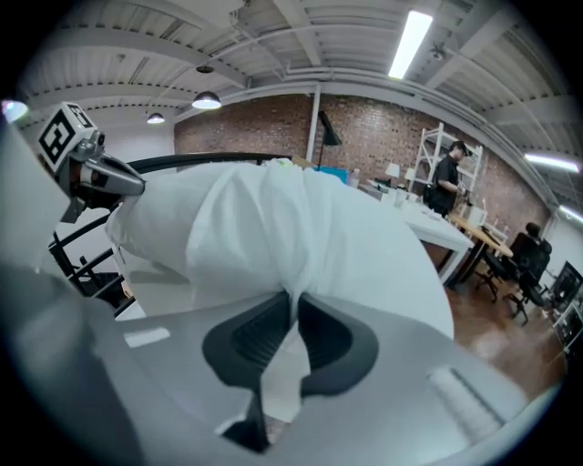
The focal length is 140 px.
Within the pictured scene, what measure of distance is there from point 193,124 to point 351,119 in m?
4.802

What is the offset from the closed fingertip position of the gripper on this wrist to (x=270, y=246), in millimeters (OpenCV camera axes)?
(-11, -38, -1)

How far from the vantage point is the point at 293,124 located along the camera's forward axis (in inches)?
99.39

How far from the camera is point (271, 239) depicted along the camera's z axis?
106 millimetres

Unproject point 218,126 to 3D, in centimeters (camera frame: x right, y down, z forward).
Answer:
(-212.6, -289.4, 308.4)

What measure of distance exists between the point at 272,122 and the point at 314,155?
4.121 ft

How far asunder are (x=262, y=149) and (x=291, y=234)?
352.4 cm

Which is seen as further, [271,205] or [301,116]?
[301,116]

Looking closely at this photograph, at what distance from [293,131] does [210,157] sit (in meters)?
2.385

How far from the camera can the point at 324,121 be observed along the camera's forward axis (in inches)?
25.98

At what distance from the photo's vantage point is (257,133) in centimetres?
286.0

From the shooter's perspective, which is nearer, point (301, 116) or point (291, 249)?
point (291, 249)

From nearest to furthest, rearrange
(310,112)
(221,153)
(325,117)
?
1. (325,117)
2. (221,153)
3. (310,112)

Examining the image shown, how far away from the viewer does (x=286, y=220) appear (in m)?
0.106

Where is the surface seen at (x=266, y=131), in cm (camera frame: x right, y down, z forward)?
(-61.2, -223.4, 277.4)

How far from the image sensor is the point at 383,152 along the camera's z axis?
214.6 centimetres

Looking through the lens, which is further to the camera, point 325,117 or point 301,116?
point 301,116

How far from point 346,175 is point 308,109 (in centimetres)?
240.9

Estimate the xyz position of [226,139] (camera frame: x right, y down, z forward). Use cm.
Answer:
(-183.5, -242.8, 318.5)

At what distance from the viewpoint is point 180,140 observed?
148.58 inches

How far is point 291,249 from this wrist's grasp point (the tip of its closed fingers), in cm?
3.6

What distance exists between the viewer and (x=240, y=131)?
2.960 m

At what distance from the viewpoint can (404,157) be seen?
2.031m

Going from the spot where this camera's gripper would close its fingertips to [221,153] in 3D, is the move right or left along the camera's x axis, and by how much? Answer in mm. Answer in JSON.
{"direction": "left", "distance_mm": 576}

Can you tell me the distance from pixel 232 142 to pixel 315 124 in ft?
7.388

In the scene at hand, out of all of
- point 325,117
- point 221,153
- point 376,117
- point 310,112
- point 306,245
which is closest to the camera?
point 306,245
